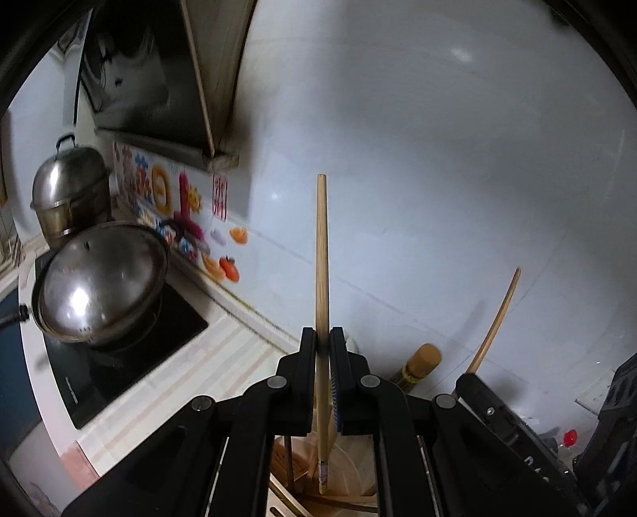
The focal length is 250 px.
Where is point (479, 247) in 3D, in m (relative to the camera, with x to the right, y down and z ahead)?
(0.171, -0.025, 0.222)

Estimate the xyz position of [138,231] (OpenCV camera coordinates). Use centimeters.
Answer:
(-39.4, -8.4, 41.6)

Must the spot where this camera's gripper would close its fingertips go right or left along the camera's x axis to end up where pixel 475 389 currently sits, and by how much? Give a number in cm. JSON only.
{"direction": "right", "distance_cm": 10.6}

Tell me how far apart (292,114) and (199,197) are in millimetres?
271

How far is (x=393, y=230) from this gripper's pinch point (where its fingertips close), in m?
0.18

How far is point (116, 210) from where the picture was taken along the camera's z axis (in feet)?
2.38

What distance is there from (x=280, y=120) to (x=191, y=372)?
0.46m

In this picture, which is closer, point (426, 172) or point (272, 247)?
point (426, 172)

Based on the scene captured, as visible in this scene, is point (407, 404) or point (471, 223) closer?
point (407, 404)

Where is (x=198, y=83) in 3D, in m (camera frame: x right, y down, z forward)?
(-0.128, -0.194, 0.174)

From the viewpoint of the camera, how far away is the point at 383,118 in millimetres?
212

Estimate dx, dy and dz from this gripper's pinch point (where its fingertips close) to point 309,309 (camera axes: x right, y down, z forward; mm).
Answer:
(-19, 32, 278)

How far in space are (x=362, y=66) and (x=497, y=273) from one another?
270mm

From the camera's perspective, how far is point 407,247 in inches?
10.62

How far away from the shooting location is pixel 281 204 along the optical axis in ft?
1.10

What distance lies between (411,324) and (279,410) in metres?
0.28

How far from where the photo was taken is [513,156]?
0.16 m

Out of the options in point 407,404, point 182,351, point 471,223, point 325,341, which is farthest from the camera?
point 182,351

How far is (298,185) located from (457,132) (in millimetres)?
204

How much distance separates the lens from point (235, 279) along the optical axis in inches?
19.19

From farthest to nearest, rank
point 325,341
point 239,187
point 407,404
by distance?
point 239,187
point 325,341
point 407,404

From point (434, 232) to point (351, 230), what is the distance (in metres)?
0.10

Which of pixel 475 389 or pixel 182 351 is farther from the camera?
pixel 182 351

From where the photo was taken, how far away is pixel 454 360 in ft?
0.99

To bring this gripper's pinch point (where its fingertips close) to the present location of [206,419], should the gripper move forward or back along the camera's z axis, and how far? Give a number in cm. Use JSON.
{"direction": "back", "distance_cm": 7.4}

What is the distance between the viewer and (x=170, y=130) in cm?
25.4

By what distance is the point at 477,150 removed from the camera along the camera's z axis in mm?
179
